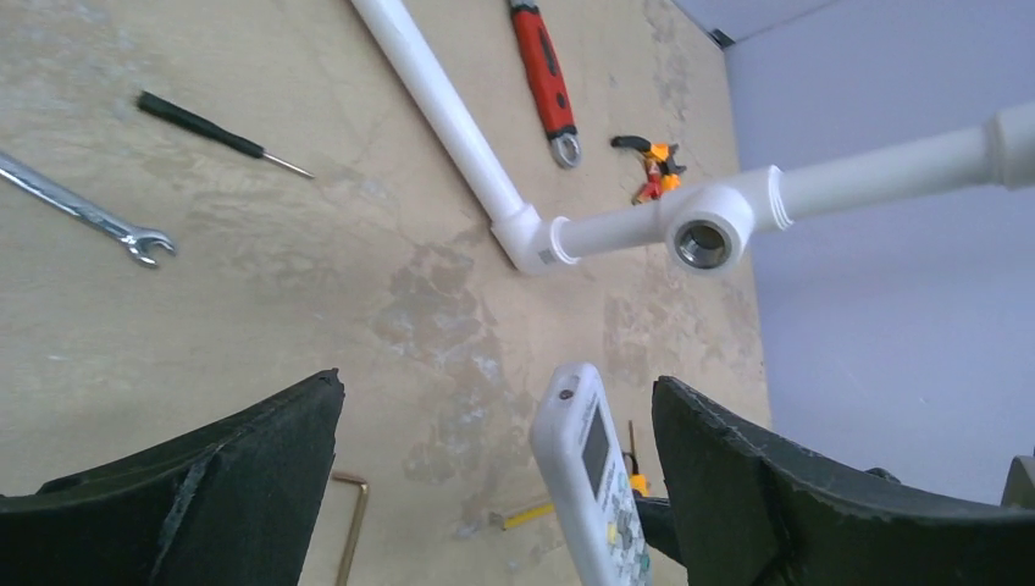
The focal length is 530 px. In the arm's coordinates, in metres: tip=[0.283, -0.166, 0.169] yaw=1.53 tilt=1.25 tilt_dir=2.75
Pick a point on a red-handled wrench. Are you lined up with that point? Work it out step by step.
Red-handled wrench: pixel (530, 27)
Where the gripper would land, going straight down: (277, 404)
Gap right in the image ~ 0.152 m
Gap up in the image ~ 0.303 m
Image right, in the arm's axes = (cos(yaw), sin(yaw)) = (cos(1.53), sin(1.53)) = (0.041, 0.999)
Image up, in the arm's axes = (-sin(yaw), cos(yaw)) = (-0.999, 0.041)
Move = gap right * image right + gap up * image up = 0.152 * (0.041, 0.999) + 0.303 * (-0.999, 0.041) = (-0.296, 0.164) m
Target = tip + move = (0.283, -0.166) + (-0.296, 0.164) = (-0.013, -0.002) m
Distance to move = sqrt((-0.296)**2 + 0.164**2) = 0.338 m
Lined up (within 0.02 m)? 0.338 >= 0.02, so no
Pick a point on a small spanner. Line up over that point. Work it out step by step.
Small spanner: pixel (138, 237)
Where the gripper would land, going straight down: (277, 404)
Gap right in the image ~ -0.068 m
Gap up in the image ~ 0.065 m
Image right, in the arm's axes = (cos(yaw), sin(yaw)) = (cos(1.53), sin(1.53)) = (0.041, 0.999)
Image up, in the arm's axes = (-sin(yaw), cos(yaw)) = (-0.999, 0.041)
Move = gap right * image right + gap up * image up = -0.068 * (0.041, 0.999) + 0.065 * (-0.999, 0.041) = (-0.068, -0.065) m
Target = tip + move = (0.283, -0.166) + (-0.068, -0.065) = (0.215, -0.231) m
Distance to move = sqrt((-0.068)**2 + (-0.065)**2) = 0.094 m
Lined up before moving (within 0.02 m)? 0.094 >= 0.02, so no
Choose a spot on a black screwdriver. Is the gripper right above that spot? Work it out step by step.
Black screwdriver: pixel (153, 104)
Where the gripper would land, going straight down: (277, 404)
Gap right in the image ~ -0.073 m
Gap up in the image ~ 0.124 m
Image right, in the arm's axes = (cos(yaw), sin(yaw)) = (cos(1.53), sin(1.53)) = (0.041, 0.999)
Image up, in the arm's axes = (-sin(yaw), cos(yaw)) = (-0.999, 0.041)
Move = gap right * image right + gap up * image up = -0.073 * (0.041, 0.999) + 0.124 * (-0.999, 0.041) = (-0.127, -0.068) m
Target = tip + move = (0.283, -0.166) + (-0.127, -0.068) = (0.156, -0.234) m
Distance to move = sqrt((-0.127)**2 + (-0.068)**2) = 0.144 m
Lined up (within 0.02 m)? 0.144 >= 0.02, so no
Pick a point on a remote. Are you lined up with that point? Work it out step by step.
Remote: pixel (576, 451)
Where the gripper would land, going straight down: (277, 404)
Gap right in the image ~ 0.039 m
Gap up in the image ~ -0.018 m
Image right, in the arm's axes = (cos(yaw), sin(yaw)) = (cos(1.53), sin(1.53)) = (0.041, 0.999)
Image up, in the arm's axes = (-sin(yaw), cos(yaw)) = (-0.999, 0.041)
Move = gap right * image right + gap up * image up = 0.039 * (0.041, 0.999) + (-0.018) * (-0.999, 0.041) = (0.020, 0.038) m
Target = tip + move = (0.283, -0.166) + (0.020, 0.038) = (0.303, -0.128) m
Distance to move = sqrt(0.020**2 + 0.038**2) = 0.043 m
Lined up (within 0.02 m)? 0.043 >= 0.02, so no
